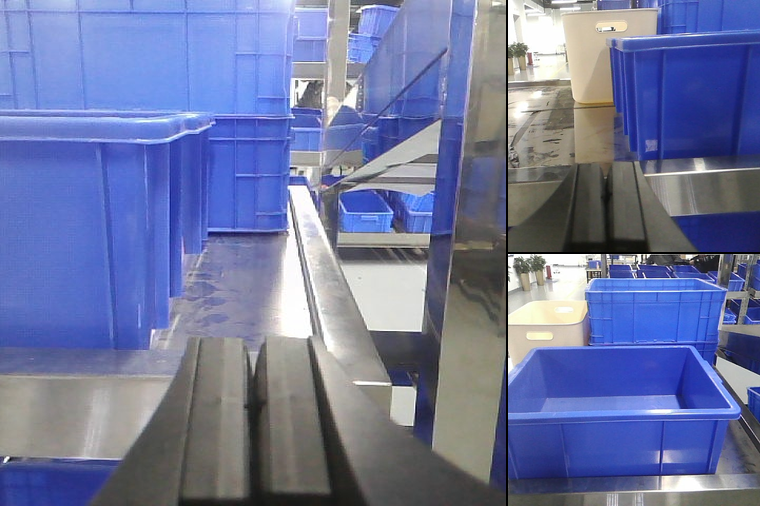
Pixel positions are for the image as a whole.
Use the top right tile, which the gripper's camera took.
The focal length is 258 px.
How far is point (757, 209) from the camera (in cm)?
31.4
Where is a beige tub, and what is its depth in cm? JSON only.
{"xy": [601, 58], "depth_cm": 65.1}
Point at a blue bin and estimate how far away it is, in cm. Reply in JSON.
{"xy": [695, 94], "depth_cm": 31.8}
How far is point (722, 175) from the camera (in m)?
0.301
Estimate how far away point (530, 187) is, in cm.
29.5
